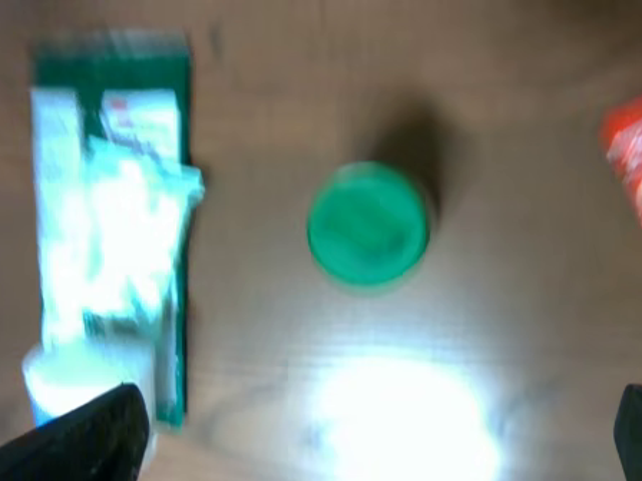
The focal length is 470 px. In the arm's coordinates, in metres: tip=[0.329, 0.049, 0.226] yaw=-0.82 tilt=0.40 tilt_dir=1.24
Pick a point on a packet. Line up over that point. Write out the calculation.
Packet: pixel (639, 138)
Spot straight below the gripper: (444, 279)
Gap right in the picture ~ 0.119 m
Gap up in the picture ~ 0.092 m
Picture right, in the arm's axes = (cos(yaw), sin(yaw)) = (cos(-0.82), sin(-0.82)) = (0.682, -0.731)
Picture up, in the arm's axes = (-sin(yaw), cos(yaw)) = (0.731, 0.682)
Move = gap right * picture right + gap up * picture up = 0.119 * (0.682, -0.731) + 0.092 * (0.731, 0.682) = (0.148, -0.024) m
New position = tip + move = (0.329, 0.049) + (0.148, -0.024) = (0.477, 0.025) m
Distance to move = sqrt(0.148**2 + (-0.024)**2) = 0.150 m
Lined up to begin with (within 0.02 m)? 0.150 >= 0.02, so no
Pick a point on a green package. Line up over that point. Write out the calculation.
Green package: pixel (111, 78)
Spot straight below the gripper: (444, 279)
Gap right in the picture ~ -0.251 m
Gap up in the picture ~ 0.149 m
Picture right, in the arm's axes = (cos(yaw), sin(yaw)) = (cos(-0.82), sin(-0.82)) = (0.682, -0.731)
Picture up, in the arm's axes = (-sin(yaw), cos(yaw)) = (0.731, 0.682)
Move = gap right * picture right + gap up * picture up = -0.251 * (0.682, -0.731) + 0.149 * (0.731, 0.682) = (-0.062, 0.285) m
New position = tip + move = (0.329, 0.049) + (-0.062, 0.285) = (0.267, 0.334) m
Distance to move = sqrt((-0.062)**2 + 0.285**2) = 0.292 m
Lined up to begin with (within 0.02 m)? 0.292 >= 0.02, so no
